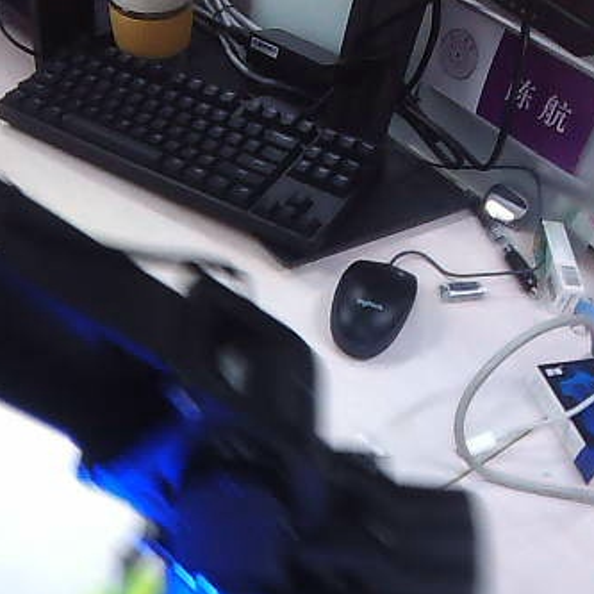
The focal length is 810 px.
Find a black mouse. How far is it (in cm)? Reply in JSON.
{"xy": [375, 295], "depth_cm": 63.7}
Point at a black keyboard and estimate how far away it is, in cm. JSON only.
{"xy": [248, 161], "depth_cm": 72.9}
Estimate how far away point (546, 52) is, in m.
0.658
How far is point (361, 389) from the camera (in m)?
0.619
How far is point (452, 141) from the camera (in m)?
0.757
